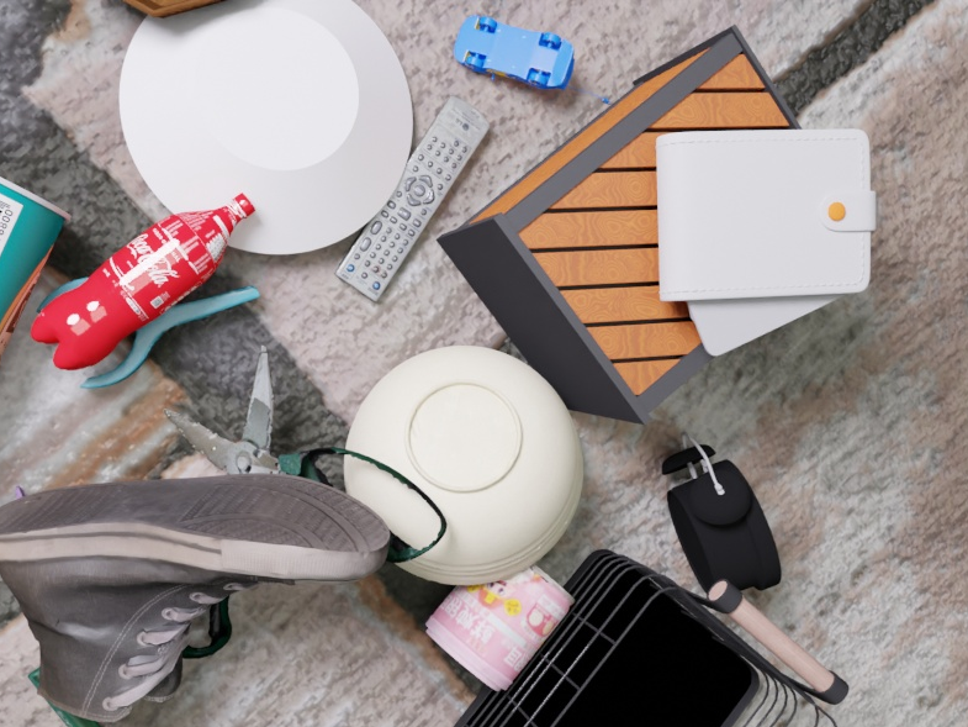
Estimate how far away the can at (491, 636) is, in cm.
72.4
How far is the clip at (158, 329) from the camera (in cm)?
67.1
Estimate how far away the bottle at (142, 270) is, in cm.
63.9
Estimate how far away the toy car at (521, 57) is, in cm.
72.3
